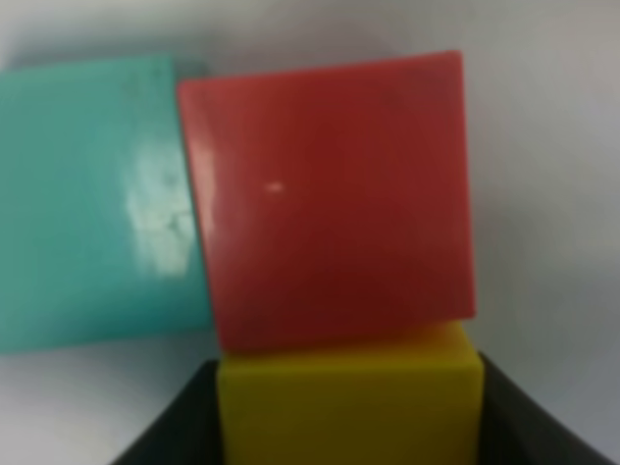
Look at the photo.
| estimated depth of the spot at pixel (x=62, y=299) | 10.2 cm |
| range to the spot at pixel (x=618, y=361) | 13.6 cm |
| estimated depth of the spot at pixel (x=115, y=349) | 13.3 cm |
